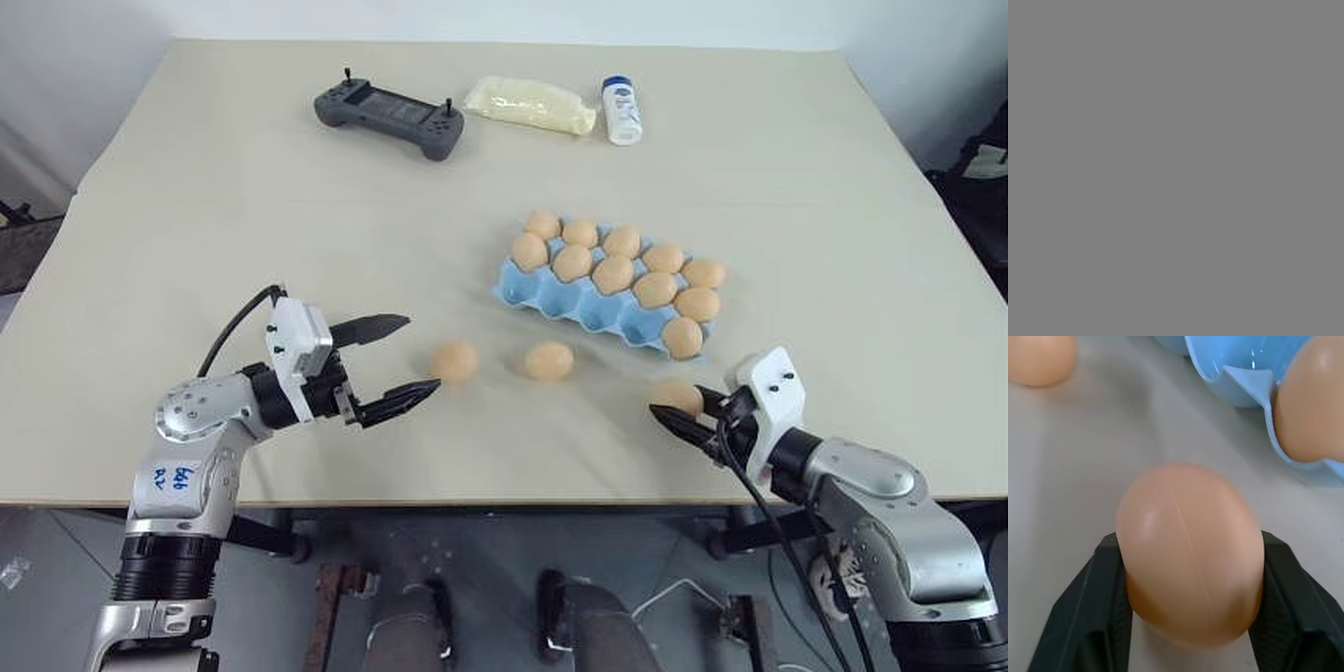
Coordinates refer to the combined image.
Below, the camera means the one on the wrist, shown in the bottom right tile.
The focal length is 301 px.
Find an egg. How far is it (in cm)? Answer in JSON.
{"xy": [1189, 553], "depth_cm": 6.6}
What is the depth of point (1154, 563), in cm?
6.7
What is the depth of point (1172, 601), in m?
0.067
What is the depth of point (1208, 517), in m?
0.069
